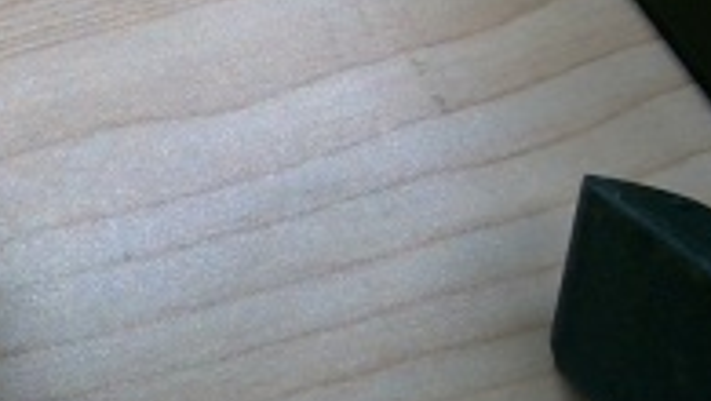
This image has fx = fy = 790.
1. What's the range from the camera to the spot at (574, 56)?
About 131 millimeters.
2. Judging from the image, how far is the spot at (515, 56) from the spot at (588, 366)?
Best guess: 54 millimeters.
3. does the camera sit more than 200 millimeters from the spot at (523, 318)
No.
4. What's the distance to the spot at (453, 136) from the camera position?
It's about 120 millimeters away.
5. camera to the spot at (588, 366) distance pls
93 millimeters from the camera.
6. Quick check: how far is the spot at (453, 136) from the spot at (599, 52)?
It's about 29 millimeters.
